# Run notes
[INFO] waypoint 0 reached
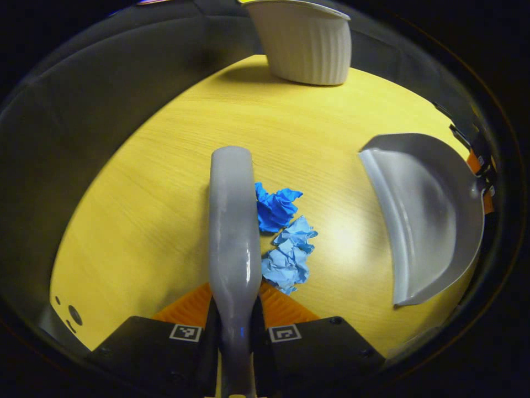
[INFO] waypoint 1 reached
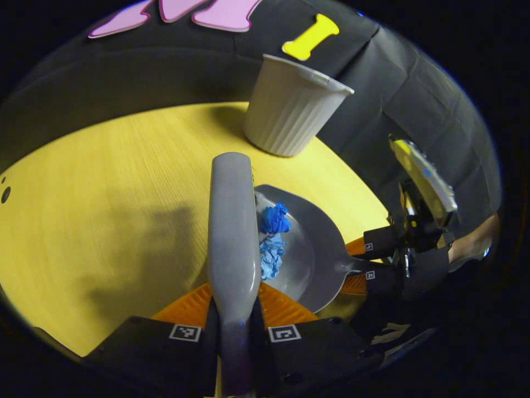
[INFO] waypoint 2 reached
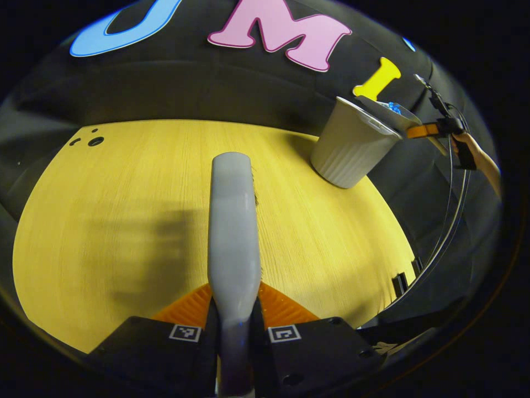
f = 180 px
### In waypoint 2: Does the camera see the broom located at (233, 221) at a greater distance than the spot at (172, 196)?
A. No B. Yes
A

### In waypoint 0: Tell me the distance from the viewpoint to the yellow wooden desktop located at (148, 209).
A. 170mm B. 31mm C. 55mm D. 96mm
A

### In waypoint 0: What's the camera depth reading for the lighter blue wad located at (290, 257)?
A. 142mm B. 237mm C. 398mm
A

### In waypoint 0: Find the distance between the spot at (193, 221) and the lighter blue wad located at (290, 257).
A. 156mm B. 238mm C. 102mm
C

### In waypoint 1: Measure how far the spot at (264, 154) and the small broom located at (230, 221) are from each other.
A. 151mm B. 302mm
B

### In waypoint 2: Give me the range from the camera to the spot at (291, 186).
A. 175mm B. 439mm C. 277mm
B

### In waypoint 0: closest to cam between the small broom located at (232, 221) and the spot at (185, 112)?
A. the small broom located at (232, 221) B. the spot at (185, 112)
A

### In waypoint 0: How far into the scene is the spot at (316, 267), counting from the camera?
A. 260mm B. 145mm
B

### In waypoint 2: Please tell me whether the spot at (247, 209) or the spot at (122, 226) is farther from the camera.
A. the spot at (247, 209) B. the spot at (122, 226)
B

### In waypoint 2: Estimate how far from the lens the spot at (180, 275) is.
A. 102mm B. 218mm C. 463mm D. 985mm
B

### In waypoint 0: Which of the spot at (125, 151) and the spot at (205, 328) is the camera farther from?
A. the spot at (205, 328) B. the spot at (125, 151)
B

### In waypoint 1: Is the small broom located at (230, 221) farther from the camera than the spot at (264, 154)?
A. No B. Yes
A

